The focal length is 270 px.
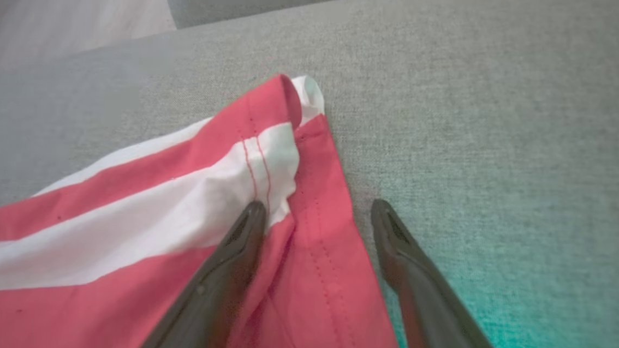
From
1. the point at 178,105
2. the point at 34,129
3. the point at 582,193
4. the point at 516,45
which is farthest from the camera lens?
the point at 34,129

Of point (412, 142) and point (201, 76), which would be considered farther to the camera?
point (201, 76)

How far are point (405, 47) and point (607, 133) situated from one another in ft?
0.252

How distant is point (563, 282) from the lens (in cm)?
7.0

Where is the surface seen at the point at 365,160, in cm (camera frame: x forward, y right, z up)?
(9.8, 2.0, 0.5)

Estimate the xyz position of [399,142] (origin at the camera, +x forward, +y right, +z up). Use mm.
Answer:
(98, 33, 11)

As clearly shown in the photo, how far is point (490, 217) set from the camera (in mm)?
81

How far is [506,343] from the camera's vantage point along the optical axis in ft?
0.226

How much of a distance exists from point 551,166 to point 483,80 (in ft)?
0.128

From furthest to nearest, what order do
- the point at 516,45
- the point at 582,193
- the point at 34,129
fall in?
the point at 34,129
the point at 516,45
the point at 582,193

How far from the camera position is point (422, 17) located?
12.1cm

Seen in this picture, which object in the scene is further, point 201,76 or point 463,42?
point 201,76

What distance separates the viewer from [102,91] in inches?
6.21

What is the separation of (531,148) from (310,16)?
11.5 centimetres

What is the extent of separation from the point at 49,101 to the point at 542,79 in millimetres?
264

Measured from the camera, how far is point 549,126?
0.087 m

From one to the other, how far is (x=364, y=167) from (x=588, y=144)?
72mm

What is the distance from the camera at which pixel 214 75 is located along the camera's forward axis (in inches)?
5.40

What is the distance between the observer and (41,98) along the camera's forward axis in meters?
0.176

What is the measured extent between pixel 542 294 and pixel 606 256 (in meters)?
0.021

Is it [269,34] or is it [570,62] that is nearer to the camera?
[570,62]

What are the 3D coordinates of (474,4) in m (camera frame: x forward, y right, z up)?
(0.117, 0.072, 0.074)

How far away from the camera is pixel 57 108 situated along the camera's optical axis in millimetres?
164
